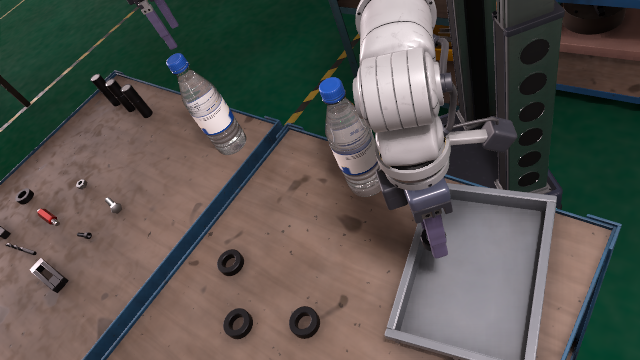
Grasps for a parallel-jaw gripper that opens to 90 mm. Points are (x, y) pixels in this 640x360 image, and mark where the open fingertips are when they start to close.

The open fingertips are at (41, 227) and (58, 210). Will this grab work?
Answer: Yes

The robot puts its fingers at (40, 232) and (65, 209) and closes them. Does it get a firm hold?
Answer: Yes

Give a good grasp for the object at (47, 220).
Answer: [[42, 227], [57, 211]]

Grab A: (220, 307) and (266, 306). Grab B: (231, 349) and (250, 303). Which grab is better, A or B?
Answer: B

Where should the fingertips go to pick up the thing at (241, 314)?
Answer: [[225, 343], [254, 307]]

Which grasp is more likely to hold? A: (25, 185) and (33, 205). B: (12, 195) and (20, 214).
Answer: A

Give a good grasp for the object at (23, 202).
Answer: [[15, 208], [36, 187]]

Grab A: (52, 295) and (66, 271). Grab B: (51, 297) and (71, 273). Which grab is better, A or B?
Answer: A

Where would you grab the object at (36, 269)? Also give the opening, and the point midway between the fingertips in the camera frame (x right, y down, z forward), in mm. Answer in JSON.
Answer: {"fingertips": [[38, 286], [58, 263]], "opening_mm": 50, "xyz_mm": [-503, 176, 868]}

